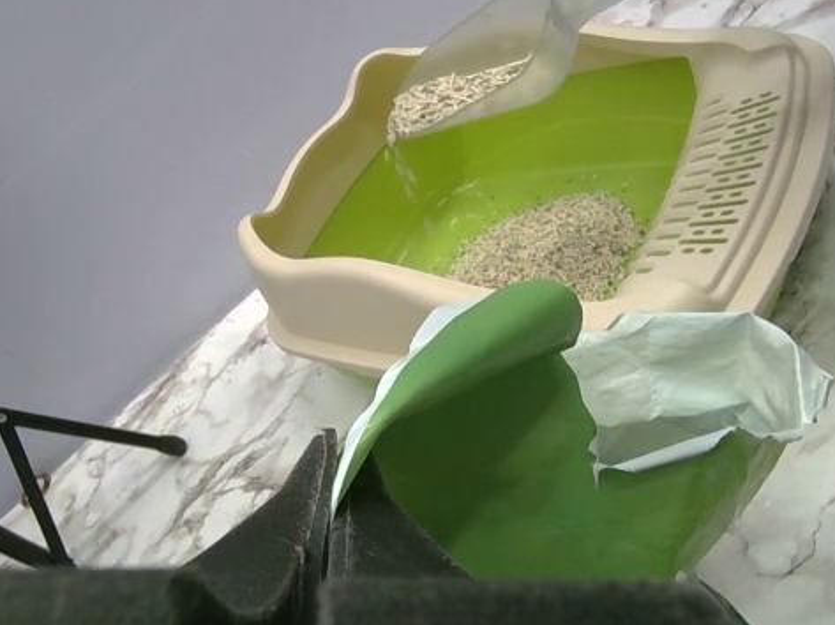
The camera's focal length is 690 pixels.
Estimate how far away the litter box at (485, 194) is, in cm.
40.3
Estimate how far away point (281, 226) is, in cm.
52.4
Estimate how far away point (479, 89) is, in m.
0.362
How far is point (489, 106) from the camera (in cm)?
36.3
